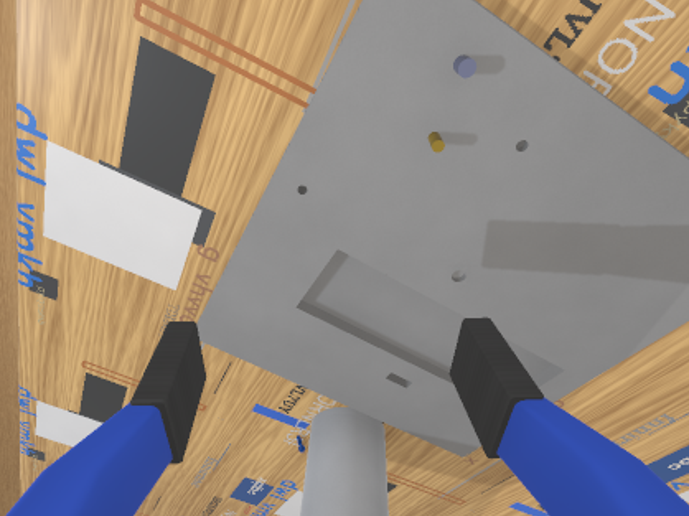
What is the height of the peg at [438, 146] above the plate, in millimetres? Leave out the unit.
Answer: 11
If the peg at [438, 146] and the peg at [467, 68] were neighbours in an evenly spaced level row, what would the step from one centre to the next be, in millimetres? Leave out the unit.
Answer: 25
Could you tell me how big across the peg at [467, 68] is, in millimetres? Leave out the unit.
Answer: 6
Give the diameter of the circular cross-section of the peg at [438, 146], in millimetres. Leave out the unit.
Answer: 4
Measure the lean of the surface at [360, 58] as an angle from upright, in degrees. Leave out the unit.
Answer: 90
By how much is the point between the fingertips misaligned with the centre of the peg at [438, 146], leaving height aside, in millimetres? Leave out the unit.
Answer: 51
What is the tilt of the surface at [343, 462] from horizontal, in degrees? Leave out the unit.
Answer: 90
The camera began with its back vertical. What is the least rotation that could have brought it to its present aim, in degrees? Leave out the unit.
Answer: 57
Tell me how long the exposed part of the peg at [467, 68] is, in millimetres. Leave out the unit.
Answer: 9
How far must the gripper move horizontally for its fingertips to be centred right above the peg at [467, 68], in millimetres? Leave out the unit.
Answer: 73
